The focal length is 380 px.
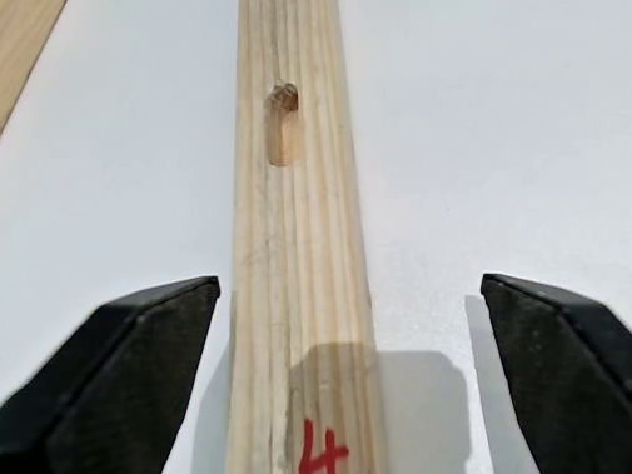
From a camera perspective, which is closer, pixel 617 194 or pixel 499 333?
pixel 499 333

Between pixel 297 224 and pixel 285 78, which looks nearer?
pixel 297 224

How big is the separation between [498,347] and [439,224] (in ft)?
0.148

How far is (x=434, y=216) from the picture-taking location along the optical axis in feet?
0.396

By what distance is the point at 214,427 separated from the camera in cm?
11.3

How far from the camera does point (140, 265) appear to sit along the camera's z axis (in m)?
0.143

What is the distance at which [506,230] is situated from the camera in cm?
11.2

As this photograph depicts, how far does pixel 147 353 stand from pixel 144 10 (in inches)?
7.82

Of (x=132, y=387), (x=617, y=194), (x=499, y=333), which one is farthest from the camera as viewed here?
(x=617, y=194)

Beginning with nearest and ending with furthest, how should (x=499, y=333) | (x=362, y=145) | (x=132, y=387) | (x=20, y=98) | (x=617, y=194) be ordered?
(x=132, y=387) → (x=499, y=333) → (x=617, y=194) → (x=362, y=145) → (x=20, y=98)

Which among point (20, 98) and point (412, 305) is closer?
point (412, 305)

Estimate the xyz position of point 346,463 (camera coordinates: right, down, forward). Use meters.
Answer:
(0.007, 0.050, 0.081)

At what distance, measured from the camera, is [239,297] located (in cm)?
10.4

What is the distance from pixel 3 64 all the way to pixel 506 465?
256 mm

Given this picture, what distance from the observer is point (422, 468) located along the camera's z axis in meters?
0.093

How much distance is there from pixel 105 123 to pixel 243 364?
13.7 cm

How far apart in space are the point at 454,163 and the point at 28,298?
163mm

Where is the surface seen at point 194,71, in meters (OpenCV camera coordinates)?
(-0.052, -0.072, 0.177)

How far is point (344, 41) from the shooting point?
6.35 inches

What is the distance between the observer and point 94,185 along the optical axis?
6.48 inches

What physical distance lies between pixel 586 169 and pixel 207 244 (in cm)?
12.7

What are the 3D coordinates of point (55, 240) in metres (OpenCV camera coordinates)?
(-0.101, 0.002, 0.158)

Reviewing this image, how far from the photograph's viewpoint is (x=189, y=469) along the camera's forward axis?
10.9 centimetres
